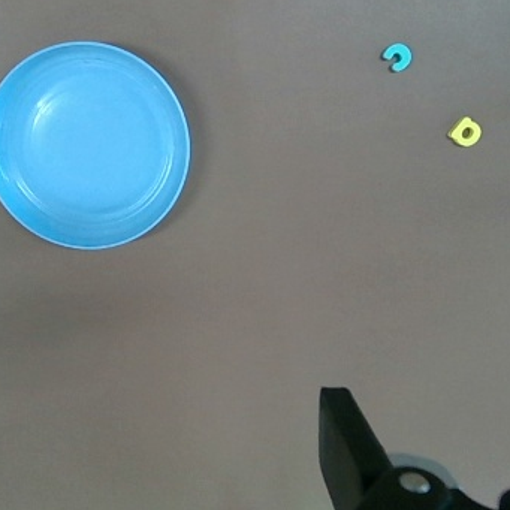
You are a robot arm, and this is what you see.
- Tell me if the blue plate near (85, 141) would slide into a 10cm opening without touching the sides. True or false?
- False.
